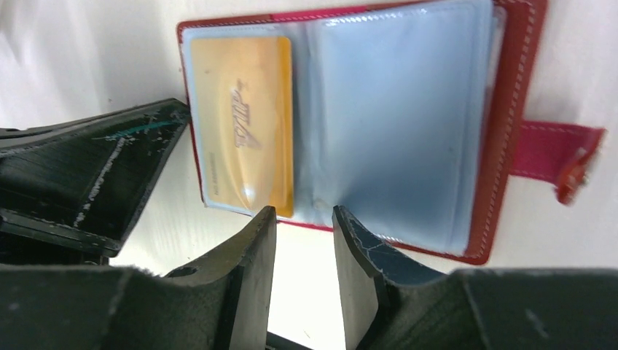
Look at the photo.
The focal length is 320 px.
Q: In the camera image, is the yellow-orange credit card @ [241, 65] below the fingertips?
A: No
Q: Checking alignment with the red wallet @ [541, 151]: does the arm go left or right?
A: Right
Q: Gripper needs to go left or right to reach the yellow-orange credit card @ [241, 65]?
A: Left
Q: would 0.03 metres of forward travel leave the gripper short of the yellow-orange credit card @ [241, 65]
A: Yes
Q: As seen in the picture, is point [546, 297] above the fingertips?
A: No
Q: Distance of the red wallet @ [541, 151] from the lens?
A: 0.113 metres
